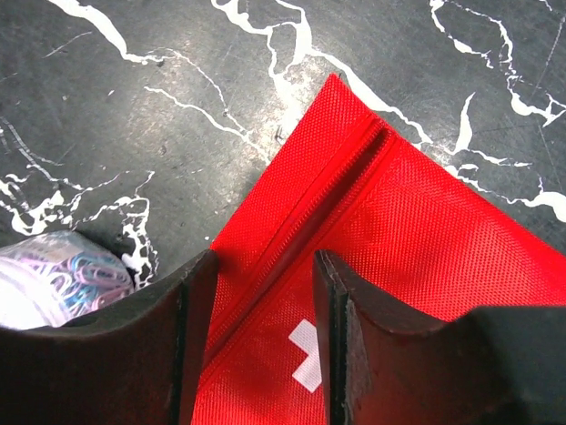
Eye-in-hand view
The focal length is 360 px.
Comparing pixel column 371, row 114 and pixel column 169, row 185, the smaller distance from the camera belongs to pixel column 371, row 114.
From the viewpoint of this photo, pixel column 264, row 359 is 15.2 centimeters away.
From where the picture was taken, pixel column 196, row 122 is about 15.3 centimeters away.
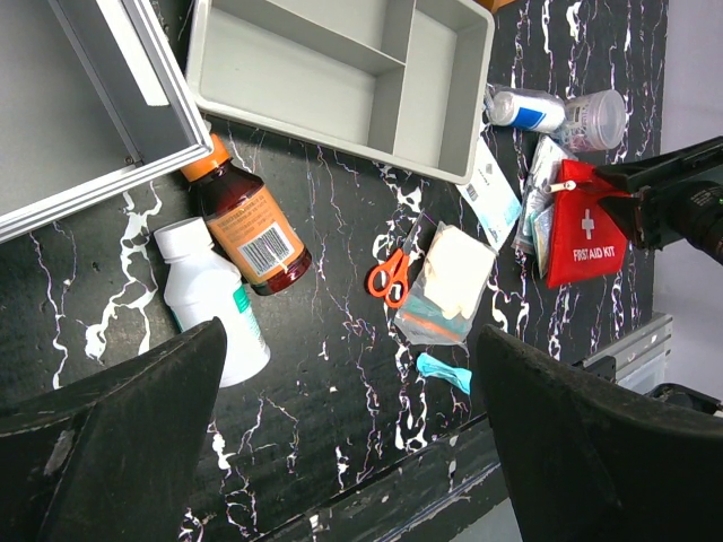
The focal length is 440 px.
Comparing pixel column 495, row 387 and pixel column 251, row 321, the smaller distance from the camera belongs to pixel column 495, row 387.
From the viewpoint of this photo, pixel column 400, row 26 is 32.5 centimeters away.
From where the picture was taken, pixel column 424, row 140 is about 37.8 centimeters away.
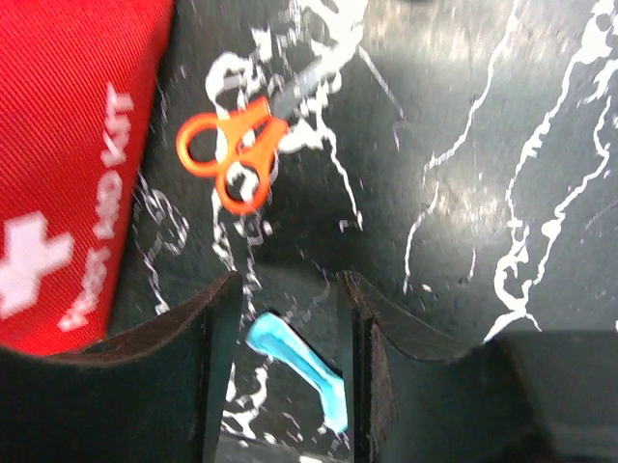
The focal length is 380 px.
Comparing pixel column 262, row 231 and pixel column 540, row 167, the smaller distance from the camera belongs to pixel column 540, row 167.
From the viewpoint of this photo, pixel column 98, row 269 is 16.3 centimeters away.
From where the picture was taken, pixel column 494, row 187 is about 15.5 centimeters away.
